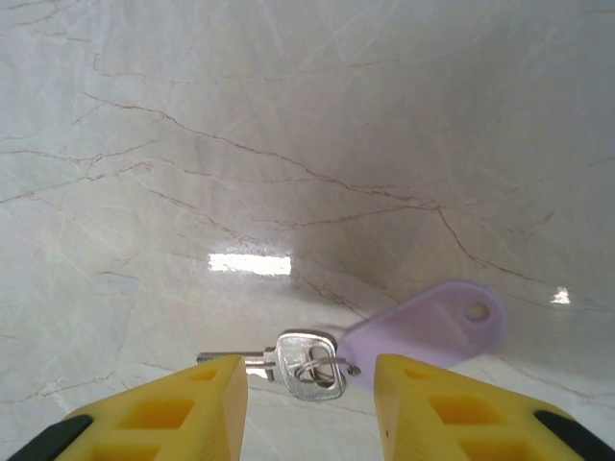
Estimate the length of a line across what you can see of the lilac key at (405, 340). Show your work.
Physical size ≈ 4.5 cm
Edges: (352, 362), (502, 302)
Size in the image = √((502 - 352)² + (362 - 302)²) = 162 px
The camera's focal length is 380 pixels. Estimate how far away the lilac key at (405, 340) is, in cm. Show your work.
Distance from the camera = focal length × physical size / size in the image = 380 × 4.5 / 162 = 10.6 cm
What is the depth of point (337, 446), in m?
0.127
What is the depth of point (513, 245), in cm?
8.8
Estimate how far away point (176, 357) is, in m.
0.136
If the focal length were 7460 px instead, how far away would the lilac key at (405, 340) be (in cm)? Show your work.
Distance from the camera = focal length × physical size / size in the image = 7460 × 4.5 / 162 = 207.2 cm
